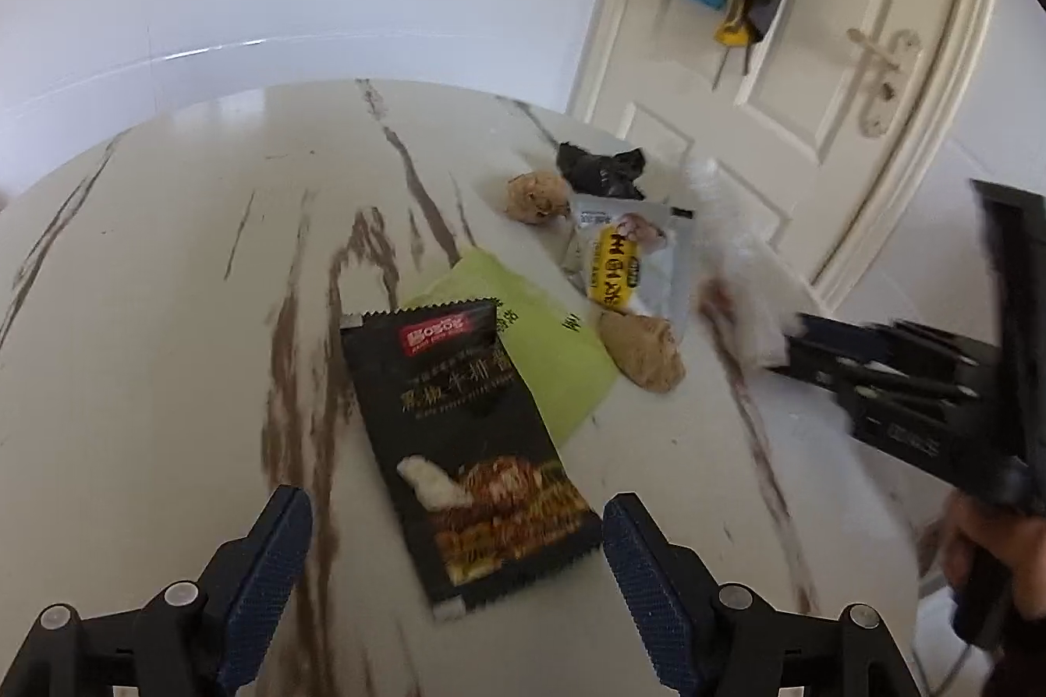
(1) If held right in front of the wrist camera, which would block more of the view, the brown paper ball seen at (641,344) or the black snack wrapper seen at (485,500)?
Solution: The black snack wrapper
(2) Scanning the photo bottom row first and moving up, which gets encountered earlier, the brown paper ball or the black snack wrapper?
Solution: The black snack wrapper
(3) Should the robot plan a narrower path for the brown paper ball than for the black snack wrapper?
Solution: Yes
